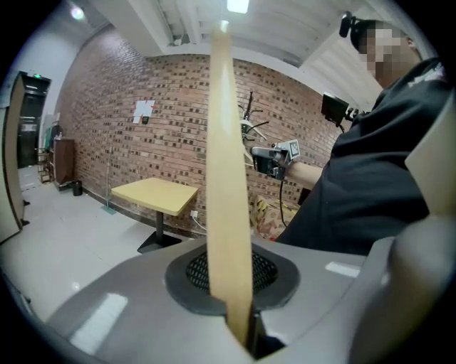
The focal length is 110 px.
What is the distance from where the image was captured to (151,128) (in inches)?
41.11

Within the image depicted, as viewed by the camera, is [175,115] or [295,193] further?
[295,193]

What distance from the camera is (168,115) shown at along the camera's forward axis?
1025 millimetres

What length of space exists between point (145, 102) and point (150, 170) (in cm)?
89.1

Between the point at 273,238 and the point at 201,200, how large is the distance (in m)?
0.877

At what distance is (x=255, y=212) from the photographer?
115.0cm

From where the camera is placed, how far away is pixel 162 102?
985 millimetres

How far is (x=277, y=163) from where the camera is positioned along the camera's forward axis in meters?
0.349

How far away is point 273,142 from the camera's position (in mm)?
1129

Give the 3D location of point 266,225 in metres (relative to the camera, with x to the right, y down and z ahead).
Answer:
(0.352, 0.378, 0.880)

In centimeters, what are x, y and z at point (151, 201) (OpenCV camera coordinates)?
(-51.7, 13.3, 64.5)

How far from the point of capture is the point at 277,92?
99.7 centimetres

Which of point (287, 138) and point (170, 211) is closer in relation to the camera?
point (170, 211)

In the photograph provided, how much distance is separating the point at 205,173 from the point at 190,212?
21.19 inches

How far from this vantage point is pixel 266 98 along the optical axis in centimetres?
101.7

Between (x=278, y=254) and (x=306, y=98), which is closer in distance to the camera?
(x=278, y=254)

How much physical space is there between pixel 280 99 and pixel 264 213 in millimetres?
1320
